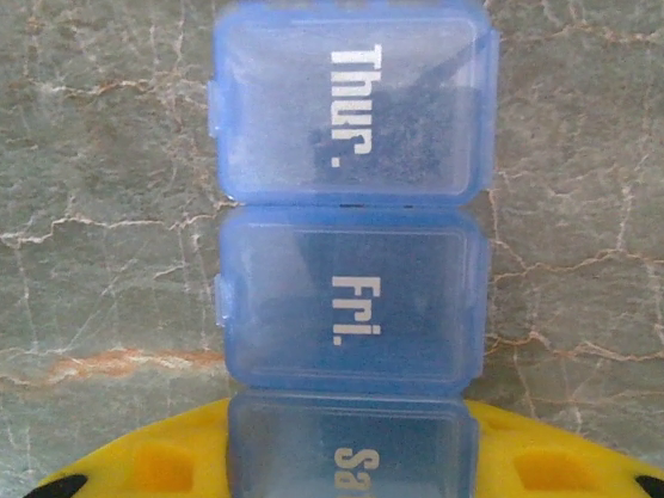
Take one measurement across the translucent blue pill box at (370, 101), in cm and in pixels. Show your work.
Real size ≈ 4.1 cm
Endpoints: (209, 101), (495, 101)
Apparent size = 495 - 209 = 286 px
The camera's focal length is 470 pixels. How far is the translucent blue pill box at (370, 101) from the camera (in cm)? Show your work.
Depth = focal length × real size / apparent size = 470 × 4.1 / 286 = 6.7 cm
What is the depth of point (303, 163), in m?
0.07
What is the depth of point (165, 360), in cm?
9.8
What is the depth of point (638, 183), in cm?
8.6
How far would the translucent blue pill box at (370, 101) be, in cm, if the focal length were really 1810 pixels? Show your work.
Depth = focal length × real size / apparent size = 1810 × 4.1 / 286 = 25.9 cm
